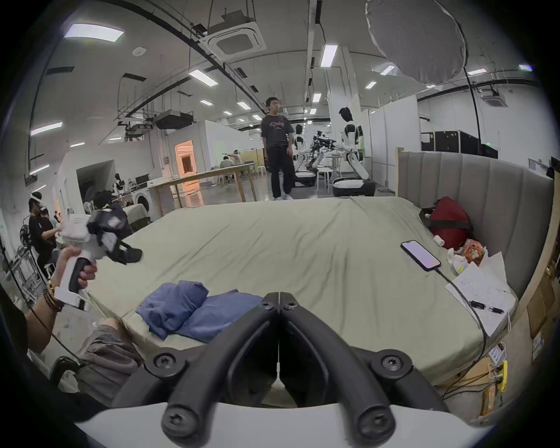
Distance from camera to the spot at pixel (178, 212): does it exceed 200 cm?
Nope

Tell me how far into the scene the phone sits, measured from the camera. Measure in cm. Leave out the unit.
41.7

What's the range from the camera to the spot at pixel (404, 192)? Measure in cm. Leave out the unit.
93.8

